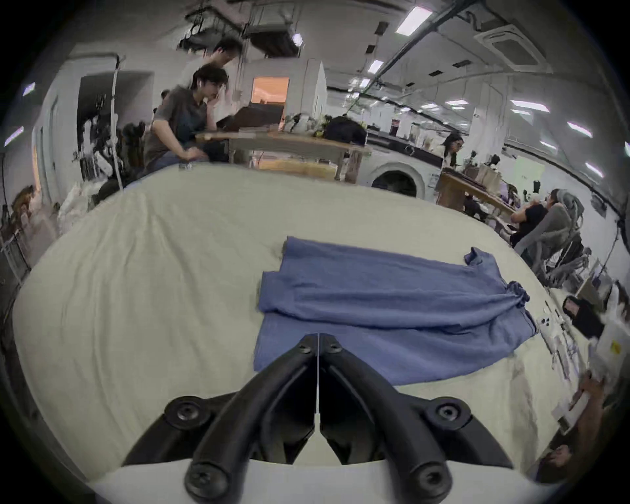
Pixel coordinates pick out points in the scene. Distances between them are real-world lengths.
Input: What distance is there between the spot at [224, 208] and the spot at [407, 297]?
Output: ~45.6 cm
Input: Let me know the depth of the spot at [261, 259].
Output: Close to 30.9 cm.
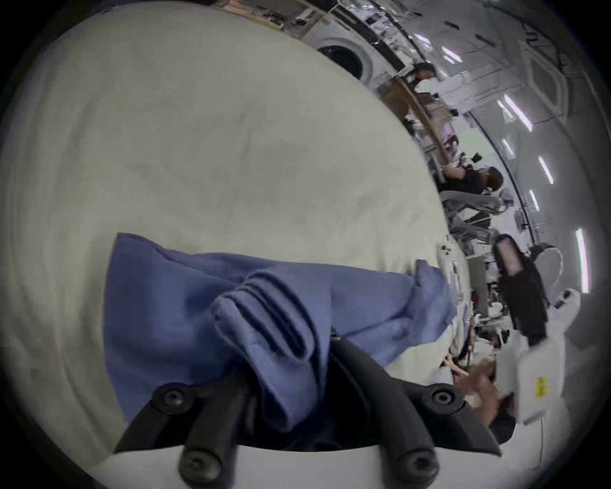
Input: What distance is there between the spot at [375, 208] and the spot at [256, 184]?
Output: ~17.9 cm
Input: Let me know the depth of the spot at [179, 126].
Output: Close to 10.1 cm.
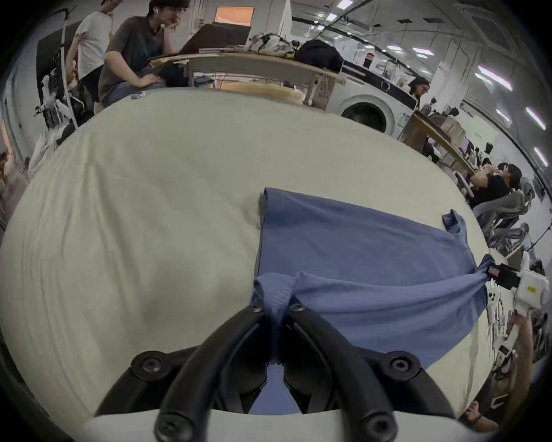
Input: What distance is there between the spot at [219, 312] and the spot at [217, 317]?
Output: ~0.5 cm
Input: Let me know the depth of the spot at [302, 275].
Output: Close to 15.5 cm.
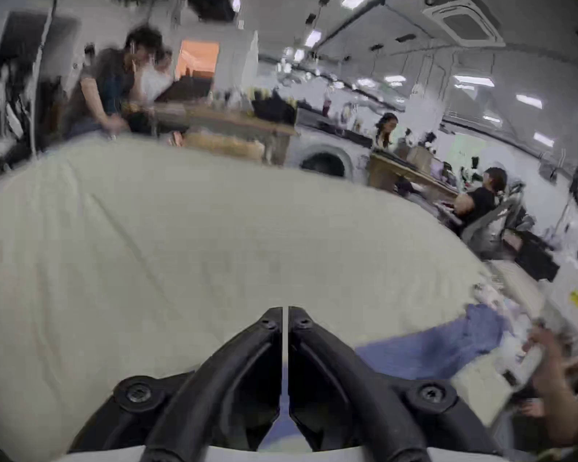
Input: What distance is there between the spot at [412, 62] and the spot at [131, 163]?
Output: ~817.0 cm
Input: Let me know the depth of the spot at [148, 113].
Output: Close to 95.1 cm.
